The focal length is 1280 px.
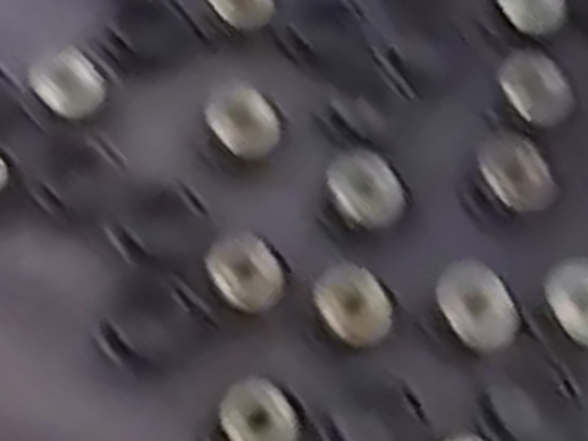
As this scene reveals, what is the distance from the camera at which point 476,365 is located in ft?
1.37

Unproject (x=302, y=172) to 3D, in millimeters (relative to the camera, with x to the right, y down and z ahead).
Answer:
(3, -17, 455)

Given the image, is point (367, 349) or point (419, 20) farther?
point (419, 20)

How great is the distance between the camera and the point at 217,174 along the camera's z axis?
452mm

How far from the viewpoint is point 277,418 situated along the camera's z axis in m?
0.40

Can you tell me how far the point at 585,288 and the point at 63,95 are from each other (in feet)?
0.61

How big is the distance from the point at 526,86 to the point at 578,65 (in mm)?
28

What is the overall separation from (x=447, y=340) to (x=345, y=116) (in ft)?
0.30

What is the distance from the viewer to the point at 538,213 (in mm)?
444

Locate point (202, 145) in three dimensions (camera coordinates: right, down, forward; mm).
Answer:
(-32, -27, 454)

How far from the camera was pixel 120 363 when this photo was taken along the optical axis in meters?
0.41

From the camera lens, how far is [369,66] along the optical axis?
473mm

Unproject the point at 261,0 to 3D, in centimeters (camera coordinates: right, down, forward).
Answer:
(-1.2, -8.0, 47.1)

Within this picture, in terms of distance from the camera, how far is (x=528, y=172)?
1.451 feet

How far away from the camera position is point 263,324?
1.383 feet

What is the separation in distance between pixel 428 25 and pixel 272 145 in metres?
0.08

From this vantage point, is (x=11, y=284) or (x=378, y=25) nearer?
(x=11, y=284)

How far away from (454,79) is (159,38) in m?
0.11

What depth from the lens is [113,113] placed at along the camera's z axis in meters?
0.45

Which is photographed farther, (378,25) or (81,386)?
(378,25)

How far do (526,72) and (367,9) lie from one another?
65 millimetres
